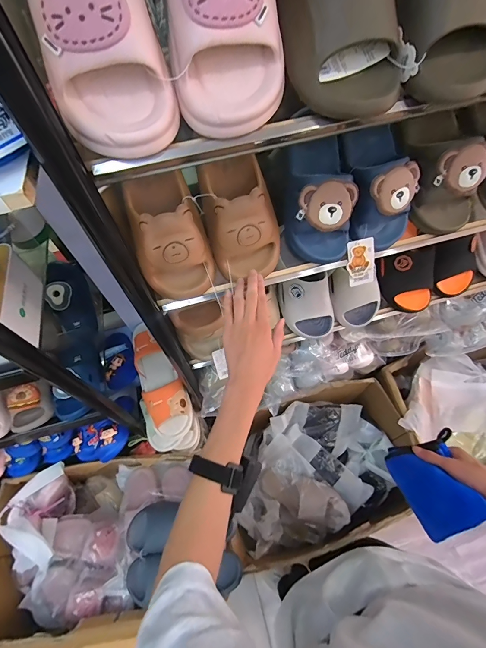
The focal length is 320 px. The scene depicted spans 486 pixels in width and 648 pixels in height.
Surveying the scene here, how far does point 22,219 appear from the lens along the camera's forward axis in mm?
623

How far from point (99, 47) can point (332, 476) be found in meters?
1.149

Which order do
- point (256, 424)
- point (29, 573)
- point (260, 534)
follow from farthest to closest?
point (256, 424) > point (260, 534) > point (29, 573)

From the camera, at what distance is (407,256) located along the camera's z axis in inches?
28.58

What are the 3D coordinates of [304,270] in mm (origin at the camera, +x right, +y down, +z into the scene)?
(110, -95, 577)

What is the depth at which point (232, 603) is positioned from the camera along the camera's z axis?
1.239 m

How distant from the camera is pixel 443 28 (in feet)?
1.005

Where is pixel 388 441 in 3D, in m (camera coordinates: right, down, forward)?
(0.495, 0.401, 1.101)

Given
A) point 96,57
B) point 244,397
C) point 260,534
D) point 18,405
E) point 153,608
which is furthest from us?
point 260,534

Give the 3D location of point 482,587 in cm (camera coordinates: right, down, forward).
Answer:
(94.5, 104.2, 128.0)

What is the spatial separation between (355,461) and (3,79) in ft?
4.159

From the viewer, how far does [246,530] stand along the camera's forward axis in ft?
3.548

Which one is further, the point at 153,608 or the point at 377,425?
the point at 377,425

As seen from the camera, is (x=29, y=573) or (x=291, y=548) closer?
(x=29, y=573)

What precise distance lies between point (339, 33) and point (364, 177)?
219 mm

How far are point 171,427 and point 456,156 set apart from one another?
2.659ft

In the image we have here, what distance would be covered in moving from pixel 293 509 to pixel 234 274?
2.793 ft

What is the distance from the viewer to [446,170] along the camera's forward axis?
0.507 metres

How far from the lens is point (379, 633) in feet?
1.024

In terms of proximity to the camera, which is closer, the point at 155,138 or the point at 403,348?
the point at 155,138

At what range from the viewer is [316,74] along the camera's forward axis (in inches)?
12.21

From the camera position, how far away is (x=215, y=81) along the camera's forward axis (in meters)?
0.312

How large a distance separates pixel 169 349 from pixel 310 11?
1.729ft
